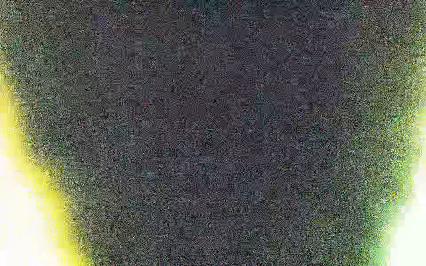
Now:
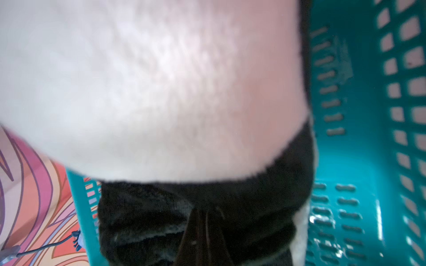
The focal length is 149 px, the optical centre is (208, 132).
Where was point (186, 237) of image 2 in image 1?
moved
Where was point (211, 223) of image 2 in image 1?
moved
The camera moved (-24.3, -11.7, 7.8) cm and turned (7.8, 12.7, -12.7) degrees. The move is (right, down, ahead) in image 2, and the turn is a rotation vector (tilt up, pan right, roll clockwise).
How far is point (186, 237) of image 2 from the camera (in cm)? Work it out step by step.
In image 1: it moved, so can't triangulate
Depth by eye: about 7.0 cm
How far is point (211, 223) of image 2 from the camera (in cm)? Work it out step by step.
In image 1: it moved, so can't triangulate
Depth by eye: about 7.9 cm
